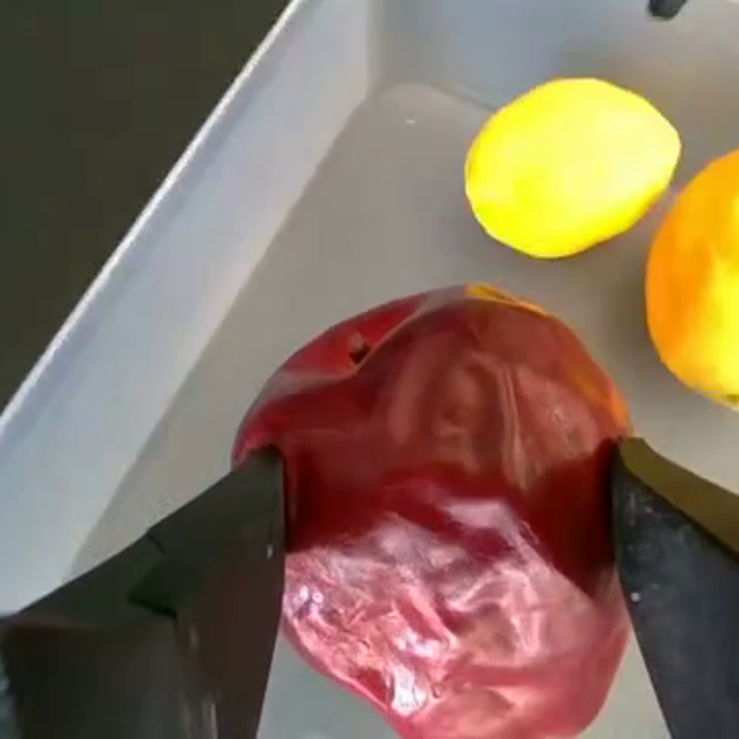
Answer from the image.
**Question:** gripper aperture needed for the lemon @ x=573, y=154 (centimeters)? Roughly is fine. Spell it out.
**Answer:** Six centimetres

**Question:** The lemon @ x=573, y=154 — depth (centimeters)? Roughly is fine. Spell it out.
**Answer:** Nineteen centimetres

